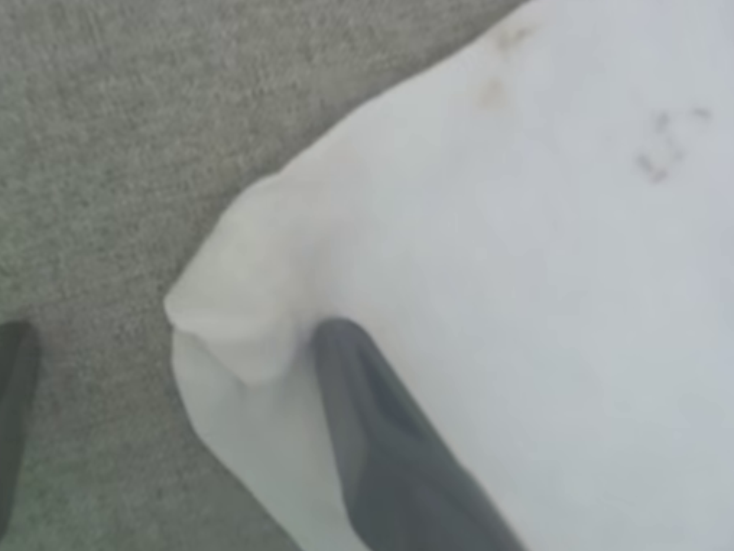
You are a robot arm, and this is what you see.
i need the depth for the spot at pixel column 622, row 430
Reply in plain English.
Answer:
From where the picture was taken, the spot at pixel column 622, row 430 is about 122 mm away.
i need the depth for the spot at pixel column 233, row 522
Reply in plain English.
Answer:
From where the picture was taken, the spot at pixel column 233, row 522 is about 98 mm away.
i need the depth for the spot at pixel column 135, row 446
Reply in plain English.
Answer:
From where the picture was taken, the spot at pixel column 135, row 446 is about 94 mm away.
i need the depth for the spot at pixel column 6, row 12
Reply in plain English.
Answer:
From where the picture was taken, the spot at pixel column 6, row 12 is about 92 mm away.
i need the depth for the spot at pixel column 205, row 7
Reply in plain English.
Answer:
From where the picture was taken, the spot at pixel column 205, row 7 is about 101 mm away.
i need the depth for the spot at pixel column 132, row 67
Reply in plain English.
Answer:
From where the picture was taken, the spot at pixel column 132, row 67 is about 97 mm away.
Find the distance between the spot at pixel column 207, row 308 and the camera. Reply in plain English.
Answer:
The spot at pixel column 207, row 308 appears at a camera distance of 98 mm.
